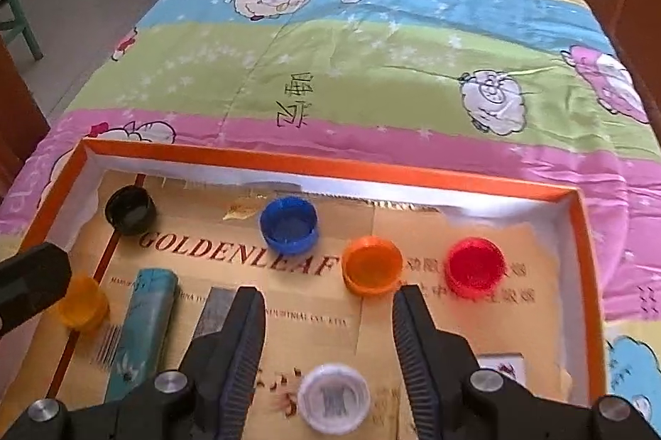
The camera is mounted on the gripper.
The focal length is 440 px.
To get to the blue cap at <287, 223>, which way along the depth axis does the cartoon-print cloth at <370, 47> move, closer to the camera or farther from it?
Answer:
closer
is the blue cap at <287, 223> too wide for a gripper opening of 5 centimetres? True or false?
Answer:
false
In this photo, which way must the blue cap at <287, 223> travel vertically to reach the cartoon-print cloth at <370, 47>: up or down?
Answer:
up
